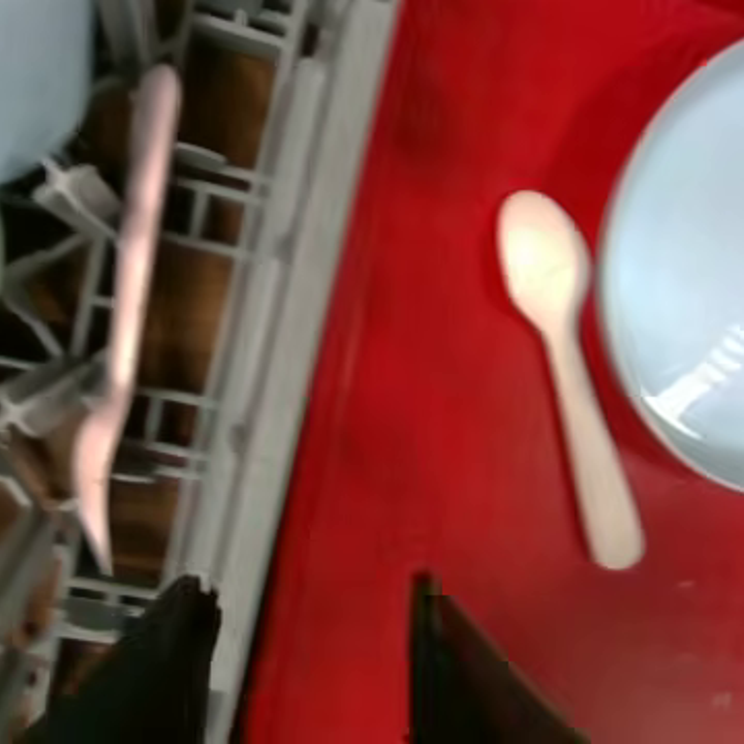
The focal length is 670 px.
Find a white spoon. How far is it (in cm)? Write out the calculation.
Position in the image: (542, 244)
Edge pixels: (531, 192), (606, 567)
Span in the image = √((606 - 531)² + (567 - 192)²) = 382 px
True span ≈ 15.5 cm
Depth = focal length · true span / span in the image = 670 · 15.5 / 382 = 27.2 cm
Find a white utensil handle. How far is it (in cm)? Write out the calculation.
Position in the image: (610, 523)
Edge pixels: (564, 336), (621, 566)
Span in the image = √((621 - 564)² + (566 - 336)²) = 237 px
True span ≈ 9.9 cm
Depth = focal length · true span / span in the image = 670 · 9.9 / 237 = 28.0 cm
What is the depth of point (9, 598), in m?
0.170
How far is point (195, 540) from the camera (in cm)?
21.3
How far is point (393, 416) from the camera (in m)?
0.259
